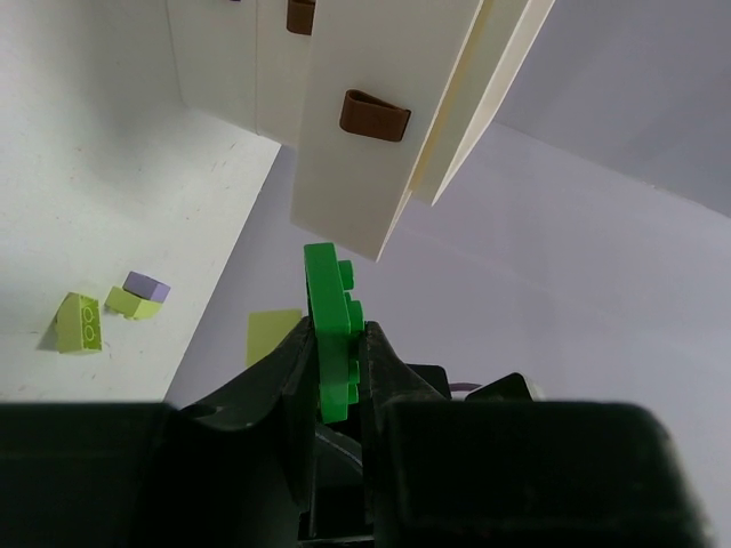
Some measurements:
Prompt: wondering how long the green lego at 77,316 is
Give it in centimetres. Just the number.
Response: 4.9

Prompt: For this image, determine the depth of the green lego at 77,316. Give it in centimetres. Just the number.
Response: 36.8

